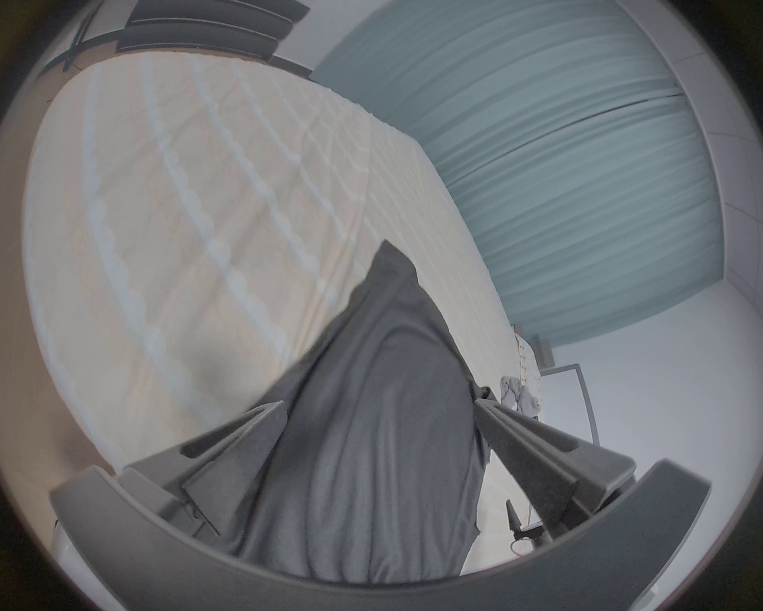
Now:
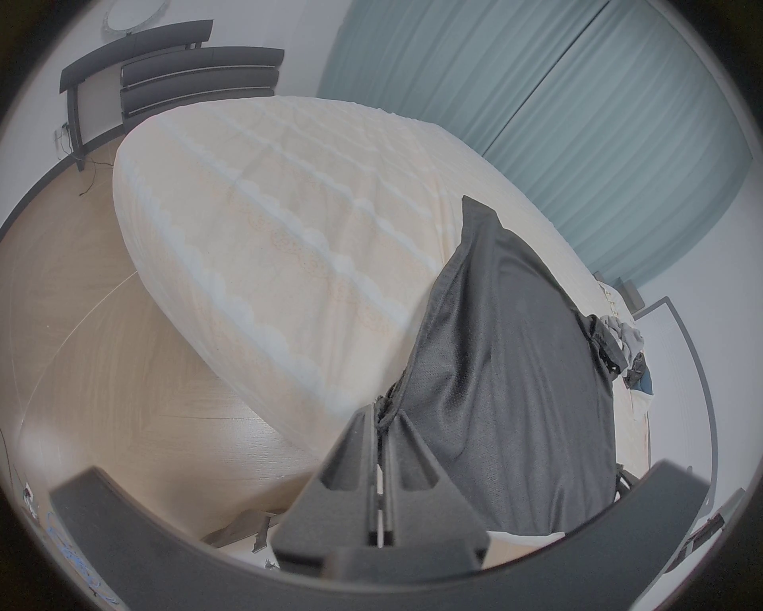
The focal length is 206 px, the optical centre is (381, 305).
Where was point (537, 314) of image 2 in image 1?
[413, 397]
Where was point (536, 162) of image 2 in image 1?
[496, 210]
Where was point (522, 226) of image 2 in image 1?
[449, 278]
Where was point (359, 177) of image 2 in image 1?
[241, 201]
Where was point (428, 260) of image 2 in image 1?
[275, 340]
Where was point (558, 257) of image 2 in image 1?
[479, 313]
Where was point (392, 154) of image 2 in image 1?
[318, 169]
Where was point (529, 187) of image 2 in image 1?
[480, 230]
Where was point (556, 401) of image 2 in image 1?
[401, 492]
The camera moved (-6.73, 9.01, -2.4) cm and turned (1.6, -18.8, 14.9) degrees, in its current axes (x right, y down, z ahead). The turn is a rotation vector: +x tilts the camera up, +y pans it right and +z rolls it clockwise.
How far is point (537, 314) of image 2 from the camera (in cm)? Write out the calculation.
In image 1: (413, 397)
Lens distortion: too large to triangulate
Depth ≈ 24.8 cm
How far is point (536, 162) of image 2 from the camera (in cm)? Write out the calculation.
In image 1: (496, 210)
Lens distortion: too large to triangulate
Depth ≈ 100.4 cm
